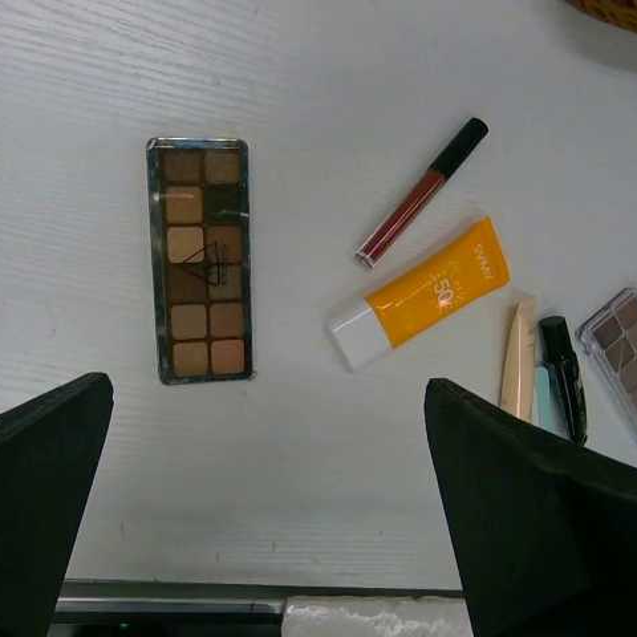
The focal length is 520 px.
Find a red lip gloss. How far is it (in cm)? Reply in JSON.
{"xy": [465, 142], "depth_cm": 29.2}
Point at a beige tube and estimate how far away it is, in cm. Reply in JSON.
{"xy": [518, 381], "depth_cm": 32.7}
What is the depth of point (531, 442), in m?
0.09
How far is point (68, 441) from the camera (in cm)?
12.1
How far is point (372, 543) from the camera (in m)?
0.34
